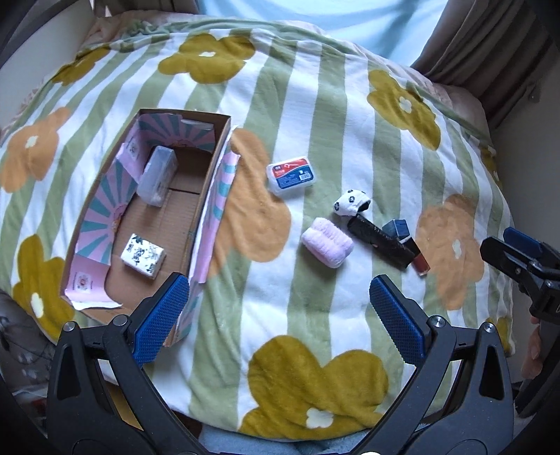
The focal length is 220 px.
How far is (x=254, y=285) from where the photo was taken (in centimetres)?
27.5

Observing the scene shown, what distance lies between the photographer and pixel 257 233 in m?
0.298

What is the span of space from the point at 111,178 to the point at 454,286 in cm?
59.9

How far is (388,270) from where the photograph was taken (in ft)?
0.991

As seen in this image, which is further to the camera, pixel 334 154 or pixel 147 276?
pixel 334 154

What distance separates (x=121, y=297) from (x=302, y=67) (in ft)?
1.910

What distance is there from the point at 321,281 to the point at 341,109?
0.318 meters

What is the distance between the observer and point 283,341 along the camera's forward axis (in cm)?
24.5

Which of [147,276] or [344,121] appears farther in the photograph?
[344,121]

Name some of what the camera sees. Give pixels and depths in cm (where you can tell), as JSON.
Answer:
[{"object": "small white patterned box", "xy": [142, 256], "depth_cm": 24.3}, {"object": "clear plastic case", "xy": [158, 175]}, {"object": "blanket", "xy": [315, 123], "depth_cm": 36.5}, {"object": "long black bar", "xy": [380, 240], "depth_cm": 30.6}]

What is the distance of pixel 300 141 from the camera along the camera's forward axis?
1.165 feet

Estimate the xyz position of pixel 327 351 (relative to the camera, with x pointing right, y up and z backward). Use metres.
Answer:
(0.061, -0.167, -0.240)

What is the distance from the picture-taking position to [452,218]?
1.091ft

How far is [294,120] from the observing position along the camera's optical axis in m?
0.363

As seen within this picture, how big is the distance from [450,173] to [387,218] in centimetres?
20.7

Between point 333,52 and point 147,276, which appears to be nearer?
point 147,276

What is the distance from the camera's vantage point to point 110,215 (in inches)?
9.44

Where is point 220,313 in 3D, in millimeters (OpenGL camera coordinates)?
(-78, -116, -254)
